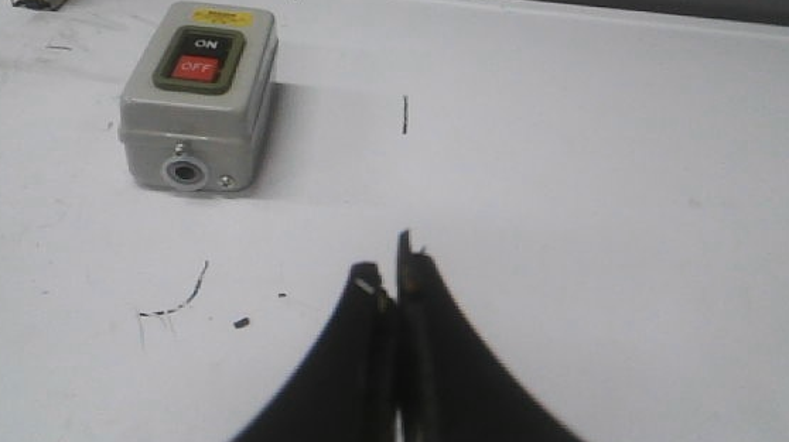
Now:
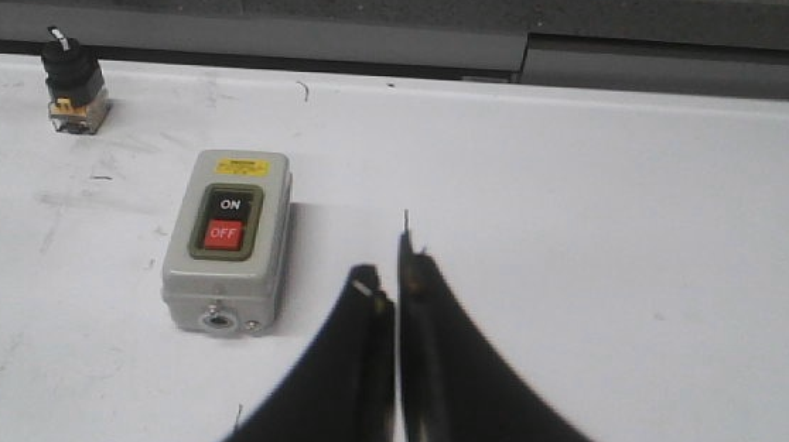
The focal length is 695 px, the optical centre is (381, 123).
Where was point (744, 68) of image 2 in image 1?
out of view
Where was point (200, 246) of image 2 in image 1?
[167, 75]
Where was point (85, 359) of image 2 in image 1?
[21, 209]
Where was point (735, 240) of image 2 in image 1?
[772, 142]
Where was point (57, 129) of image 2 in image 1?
[13, 3]
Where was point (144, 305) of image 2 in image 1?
[98, 163]
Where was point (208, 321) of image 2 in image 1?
[173, 171]
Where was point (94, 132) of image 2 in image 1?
[55, 8]
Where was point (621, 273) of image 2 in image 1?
[648, 163]
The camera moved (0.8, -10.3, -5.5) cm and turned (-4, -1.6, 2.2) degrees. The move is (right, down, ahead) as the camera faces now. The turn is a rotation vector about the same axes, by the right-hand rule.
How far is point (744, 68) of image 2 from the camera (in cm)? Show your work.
Match in image 1: out of view, so can't triangulate
Depth by eye ≈ 56.6 cm
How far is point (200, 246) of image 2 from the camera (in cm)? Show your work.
Match in image 1: (167, 75)
Lens distortion: small
Without the rotation = (167, 75) rotated by (4, 1.6, -2.2) degrees = (184, 34)
Disparity in y = 34 - 246 = -212 px
Pixels from centre = 34 - 123 = -89 px
Depth = (focal length × move down - pixels from centre × move ahead) / disparity = (695 × (-10.3) - (-89) × (-5.5)) / (-212) = (-7158.5 - 489.5) / (-212) = -7648 / (-212) = 36.1 cm
